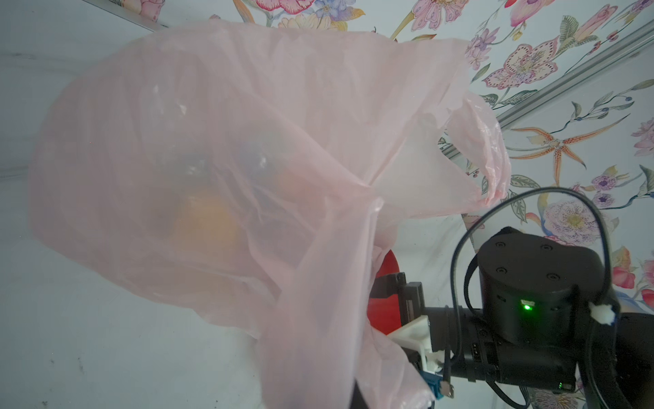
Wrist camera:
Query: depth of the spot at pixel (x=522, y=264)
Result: 16.0 centimeters
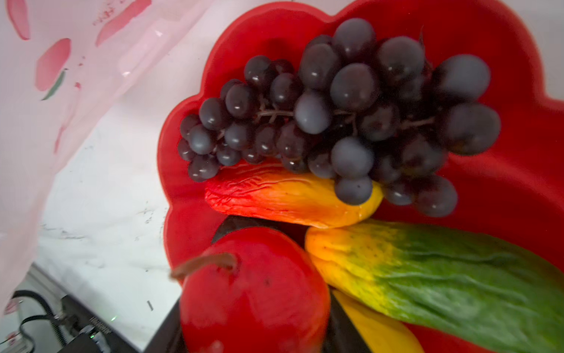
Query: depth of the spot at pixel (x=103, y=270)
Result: 33.8 centimeters
